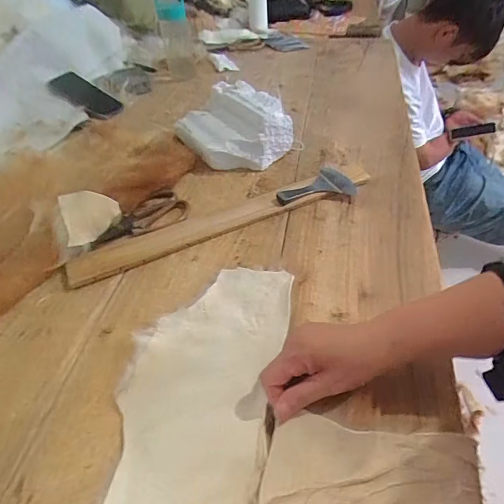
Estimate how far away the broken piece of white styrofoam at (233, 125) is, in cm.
71.4
